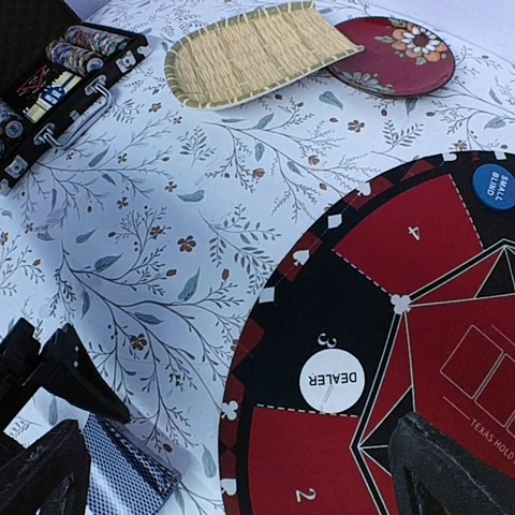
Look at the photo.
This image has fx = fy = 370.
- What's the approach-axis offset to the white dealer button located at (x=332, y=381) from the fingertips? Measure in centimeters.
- about 12.0 centimeters
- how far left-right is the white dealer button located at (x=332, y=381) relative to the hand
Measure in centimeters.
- right by 6.9 centimeters
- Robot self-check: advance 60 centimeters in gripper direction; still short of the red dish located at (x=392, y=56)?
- no
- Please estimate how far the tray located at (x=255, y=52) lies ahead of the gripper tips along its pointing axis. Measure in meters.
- about 0.401 meters
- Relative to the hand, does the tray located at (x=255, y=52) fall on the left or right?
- right
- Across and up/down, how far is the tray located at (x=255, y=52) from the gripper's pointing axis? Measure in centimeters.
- right by 2.7 centimeters; up by 14.1 centimeters
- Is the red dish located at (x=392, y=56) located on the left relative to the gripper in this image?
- no
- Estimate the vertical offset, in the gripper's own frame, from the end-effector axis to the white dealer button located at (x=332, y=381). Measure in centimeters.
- down by 9.8 centimeters
